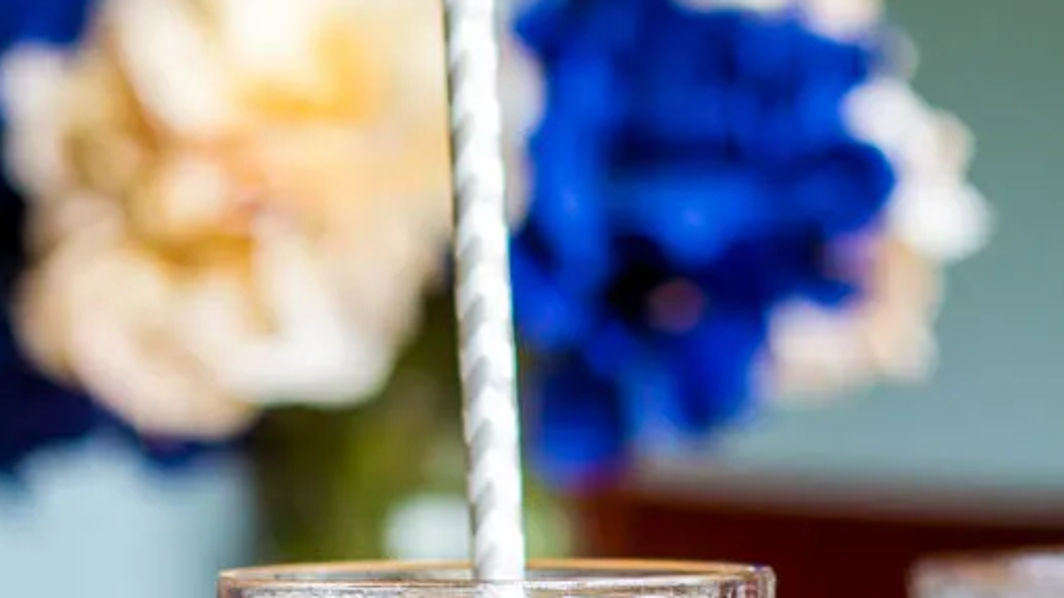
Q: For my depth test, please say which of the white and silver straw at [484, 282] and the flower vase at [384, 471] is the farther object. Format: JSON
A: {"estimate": "flower vase"}
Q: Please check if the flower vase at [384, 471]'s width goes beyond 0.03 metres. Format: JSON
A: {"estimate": true}
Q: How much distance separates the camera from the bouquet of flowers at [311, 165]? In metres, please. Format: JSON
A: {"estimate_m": 0.897}
